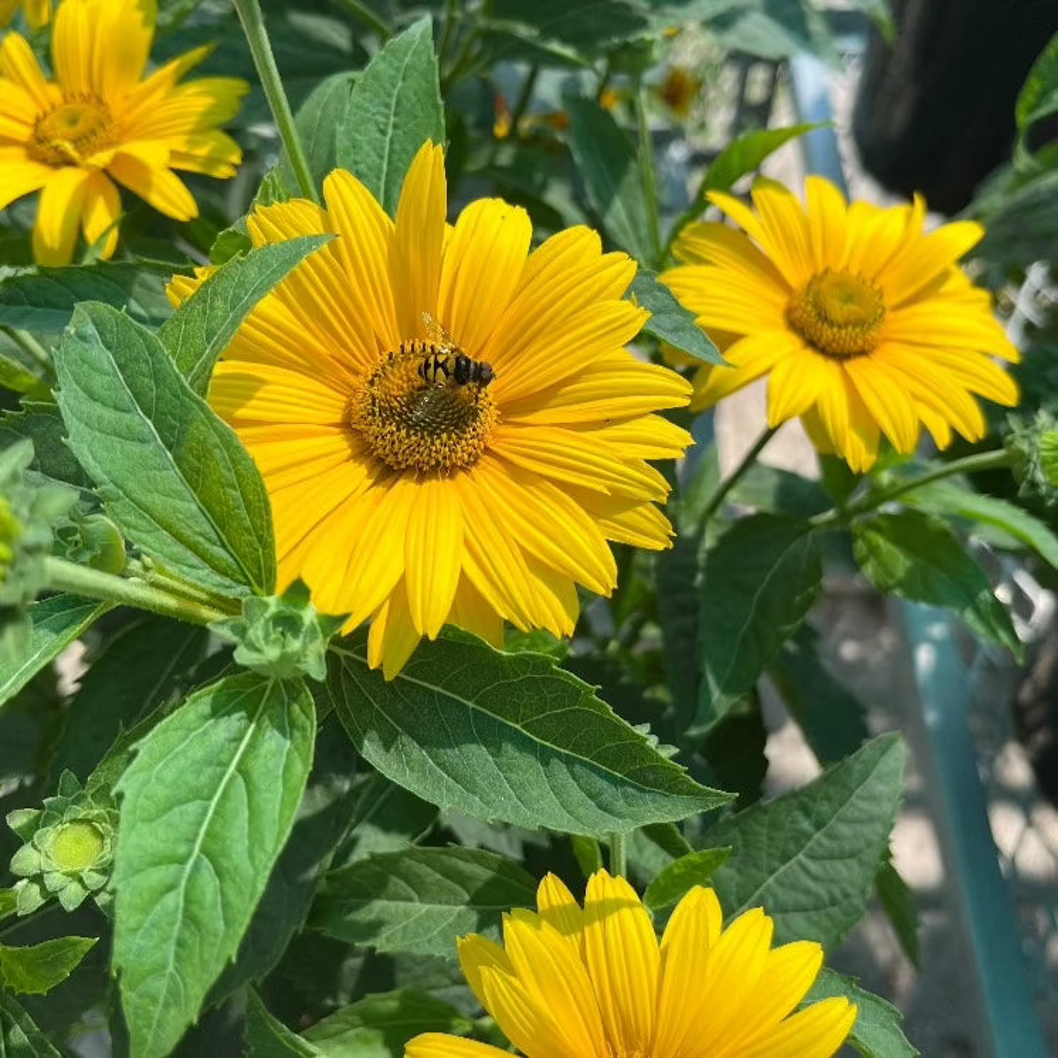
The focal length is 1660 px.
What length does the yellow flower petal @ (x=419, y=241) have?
Approximately 2.8 cm
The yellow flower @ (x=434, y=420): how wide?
Approximately 7.3 cm
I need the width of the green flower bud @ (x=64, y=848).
Approximately 1.8 cm
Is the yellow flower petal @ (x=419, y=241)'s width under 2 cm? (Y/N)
Y
